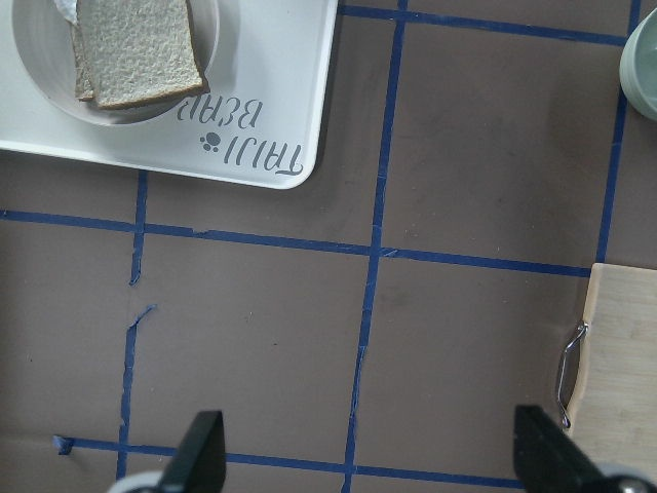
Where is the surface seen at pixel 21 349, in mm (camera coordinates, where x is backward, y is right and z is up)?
(-495, -322, -107)

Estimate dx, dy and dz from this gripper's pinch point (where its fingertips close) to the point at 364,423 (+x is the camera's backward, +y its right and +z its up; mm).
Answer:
(-347, 25, -130)

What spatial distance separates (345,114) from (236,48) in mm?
126

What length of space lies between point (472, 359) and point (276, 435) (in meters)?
0.222

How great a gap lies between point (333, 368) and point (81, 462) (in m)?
0.288

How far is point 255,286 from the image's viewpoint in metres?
0.493

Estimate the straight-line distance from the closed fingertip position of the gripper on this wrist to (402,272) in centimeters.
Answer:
34.1

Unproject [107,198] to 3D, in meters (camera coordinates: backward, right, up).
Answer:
(-0.484, -0.227, 0.049)

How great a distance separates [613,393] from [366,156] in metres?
0.352

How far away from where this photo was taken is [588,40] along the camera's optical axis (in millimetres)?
475

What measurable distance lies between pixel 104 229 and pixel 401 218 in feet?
0.996

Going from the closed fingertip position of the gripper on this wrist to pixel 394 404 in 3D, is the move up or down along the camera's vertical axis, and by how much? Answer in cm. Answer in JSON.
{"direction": "down", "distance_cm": 10.9}

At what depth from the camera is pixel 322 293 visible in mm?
495

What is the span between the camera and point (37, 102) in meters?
0.479

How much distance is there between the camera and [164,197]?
0.485 m

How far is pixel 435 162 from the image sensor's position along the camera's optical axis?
0.485 m

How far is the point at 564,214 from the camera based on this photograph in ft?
1.607

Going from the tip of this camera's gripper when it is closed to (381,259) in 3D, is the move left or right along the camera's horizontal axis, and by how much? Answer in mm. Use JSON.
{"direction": "right", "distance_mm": 41}

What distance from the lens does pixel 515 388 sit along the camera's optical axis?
1.657ft

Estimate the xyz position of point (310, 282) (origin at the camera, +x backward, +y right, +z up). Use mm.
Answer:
(-494, -21, -38)

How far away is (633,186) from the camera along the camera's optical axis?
0.488 meters

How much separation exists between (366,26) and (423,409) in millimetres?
397
